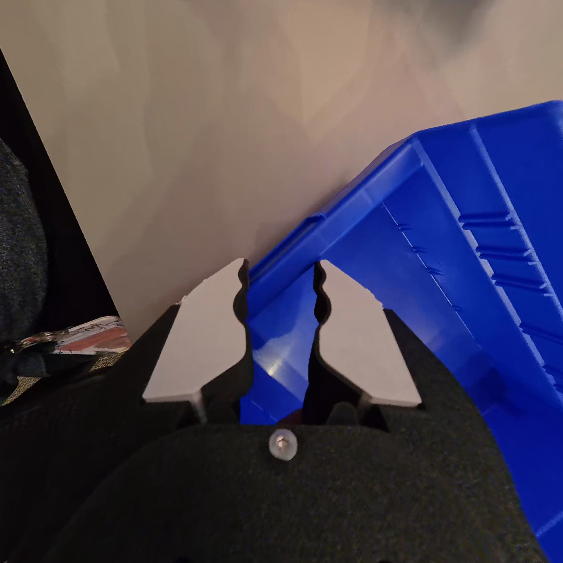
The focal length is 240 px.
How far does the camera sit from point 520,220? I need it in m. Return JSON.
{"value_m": 0.110}
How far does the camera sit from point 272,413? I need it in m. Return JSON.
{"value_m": 0.204}
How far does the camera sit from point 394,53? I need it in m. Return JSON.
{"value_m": 0.156}
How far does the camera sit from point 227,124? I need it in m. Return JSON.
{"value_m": 0.151}
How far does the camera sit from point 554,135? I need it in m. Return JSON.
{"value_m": 0.082}
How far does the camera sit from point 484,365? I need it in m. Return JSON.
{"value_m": 0.233}
